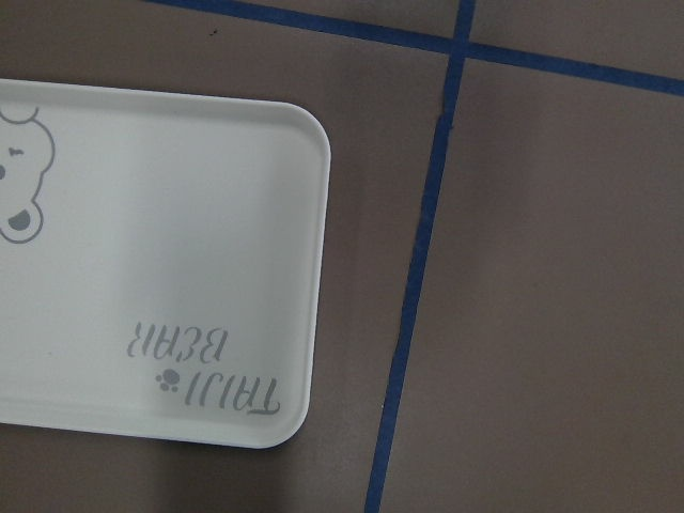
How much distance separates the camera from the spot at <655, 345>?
Roughly 329 mm
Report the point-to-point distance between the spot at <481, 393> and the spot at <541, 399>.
Roughly 40 mm
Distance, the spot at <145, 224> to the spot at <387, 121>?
Roughly 174 mm
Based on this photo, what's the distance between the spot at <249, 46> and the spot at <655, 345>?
Roughly 334 mm
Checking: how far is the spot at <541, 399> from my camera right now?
Roughly 332 mm
